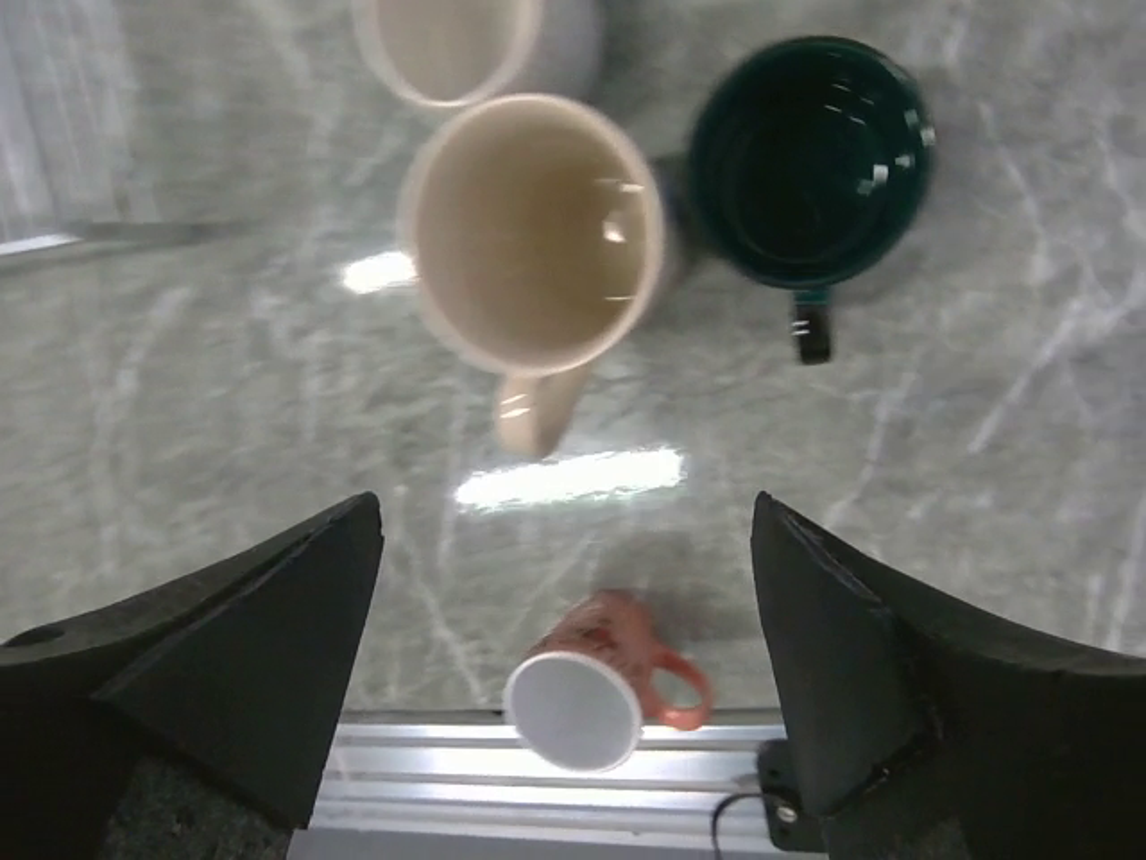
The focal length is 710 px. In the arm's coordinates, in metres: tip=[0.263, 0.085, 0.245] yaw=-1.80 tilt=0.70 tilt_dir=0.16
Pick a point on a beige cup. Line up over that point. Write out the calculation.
Beige cup: at (539, 233)
Going straight down, the gripper lands at: (717, 360)
Gap right in the picture ≈ -0.072 m
Gap up in the picture ≈ 0.063 m
Picture right, in the arm's axes = (cos(yaw), sin(yaw)) = (cos(-1.80), sin(-1.80)) = (-0.227, -0.974)
Picture up, in the arm's axes = (-sin(yaw), cos(yaw)) = (0.974, -0.227)
Move = gap right · picture right + gap up · picture up = -0.072 · (-0.227, -0.974) + 0.063 · (0.974, -0.227) = (0.078, 0.056) m
Goal = tip + move = (0.263, 0.085) + (0.078, 0.056) = (0.341, 0.141) m
Distance to move = √(0.078² + 0.056²) = 0.096 m
Lined up already (within 0.02 m)? 0.096 ≥ 0.02, so no
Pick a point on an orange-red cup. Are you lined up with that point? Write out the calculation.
Orange-red cup: at (579, 699)
Going straight down, the gripper lands at: (717, 360)
Gap right in the picture ≈ -0.048 m
Gap up in the picture ≈ -0.157 m
Picture right, in the arm's axes = (cos(yaw), sin(yaw)) = (cos(-1.80), sin(-1.80)) = (-0.227, -0.974)
Picture up, in the arm's axes = (-sin(yaw), cos(yaw)) = (0.974, -0.227)
Move = gap right · picture right + gap up · picture up = -0.048 · (-0.227, -0.974) + (-0.157) · (0.974, -0.227) = (-0.142, 0.082) m
Goal = tip + move = (0.263, 0.085) + (-0.142, 0.082) = (0.121, 0.167) m
Distance to move = √((-0.142)² + 0.082²) = 0.164 m
Lined up (within 0.02 m)? 0.164 ≥ 0.02, so no
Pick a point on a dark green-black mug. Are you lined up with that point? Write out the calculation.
Dark green-black mug: at (813, 138)
Going straight down, the gripper lands at: (717, 360)
Gap right in the picture ≈ 0.041 m
Gap up in the picture ≈ 0.106 m
Picture right, in the arm's axes = (cos(yaw), sin(yaw)) = (cos(-1.80), sin(-1.80)) = (-0.227, -0.974)
Picture up, in the arm's axes = (-sin(yaw), cos(yaw)) = (0.974, -0.227)
Move = gap right · picture right + gap up · picture up = 0.041 · (-0.227, -0.974) + 0.106 · (0.974, -0.227) = (0.094, -0.064) m
Goal = tip + move = (0.263, 0.085) + (0.094, -0.064) = (0.357, 0.021) m
Distance to move = √(0.094² + (-0.064)²) = 0.114 m
Lined up (within 0.02 m)? 0.114 ≥ 0.02, so no
